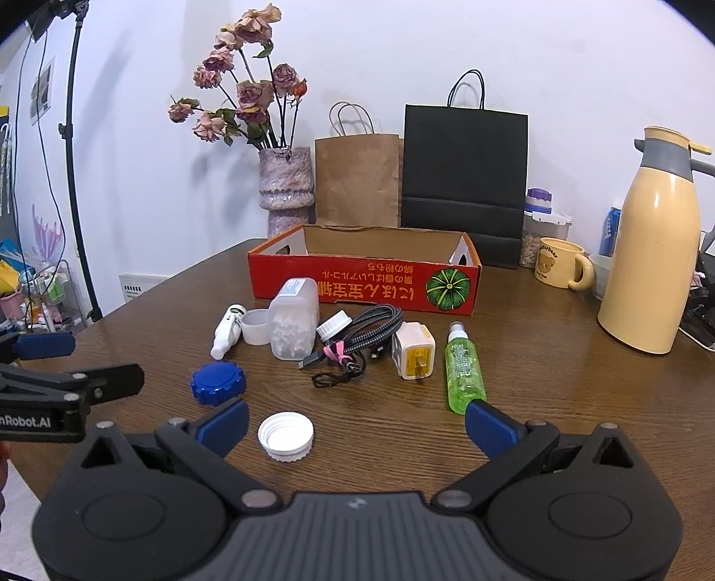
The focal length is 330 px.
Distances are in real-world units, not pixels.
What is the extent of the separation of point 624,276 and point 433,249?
0.365m

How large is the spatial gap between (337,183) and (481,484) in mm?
755

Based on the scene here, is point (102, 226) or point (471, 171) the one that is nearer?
point (471, 171)

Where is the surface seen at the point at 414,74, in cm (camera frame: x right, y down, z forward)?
(12.8, -57.5, 60.5)

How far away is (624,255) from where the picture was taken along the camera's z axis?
13.48 inches

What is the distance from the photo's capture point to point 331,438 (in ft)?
0.815

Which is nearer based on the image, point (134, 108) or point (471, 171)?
point (471, 171)

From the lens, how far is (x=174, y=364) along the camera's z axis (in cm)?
33.4

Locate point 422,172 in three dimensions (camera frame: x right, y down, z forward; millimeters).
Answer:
(128, -303, 613)

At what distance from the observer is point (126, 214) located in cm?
101.7

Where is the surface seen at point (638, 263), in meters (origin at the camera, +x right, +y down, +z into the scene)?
(0.370, -0.079, 0.319)

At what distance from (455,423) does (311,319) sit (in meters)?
0.173

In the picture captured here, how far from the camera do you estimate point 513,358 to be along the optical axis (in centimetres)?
34.6

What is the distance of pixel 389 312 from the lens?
0.365m

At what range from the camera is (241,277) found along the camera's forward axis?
58.5cm

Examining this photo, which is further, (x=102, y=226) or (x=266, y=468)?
(x=102, y=226)

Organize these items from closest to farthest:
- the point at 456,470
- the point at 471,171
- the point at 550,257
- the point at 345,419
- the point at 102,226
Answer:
the point at 456,470, the point at 345,419, the point at 550,257, the point at 471,171, the point at 102,226

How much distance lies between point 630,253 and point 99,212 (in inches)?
66.86

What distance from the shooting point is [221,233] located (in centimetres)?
93.9

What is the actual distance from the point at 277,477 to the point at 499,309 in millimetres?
387

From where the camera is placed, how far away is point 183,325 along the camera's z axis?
0.422 meters

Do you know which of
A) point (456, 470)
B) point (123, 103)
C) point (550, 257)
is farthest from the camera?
point (123, 103)

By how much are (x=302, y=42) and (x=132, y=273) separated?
1.084 meters
